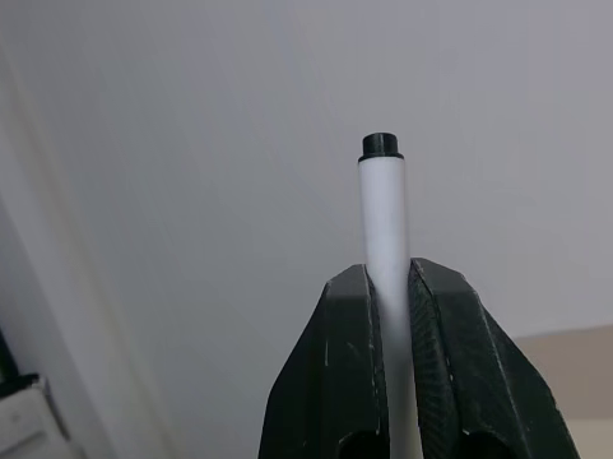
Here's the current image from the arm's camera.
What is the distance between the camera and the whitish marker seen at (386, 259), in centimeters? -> I'd say 9.3 cm.
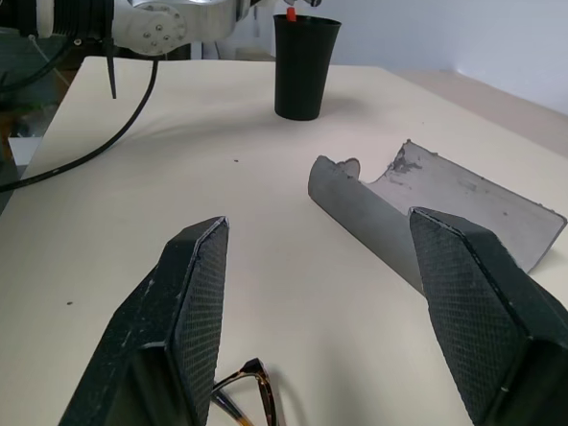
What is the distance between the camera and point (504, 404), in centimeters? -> I'd say 6.4 cm.
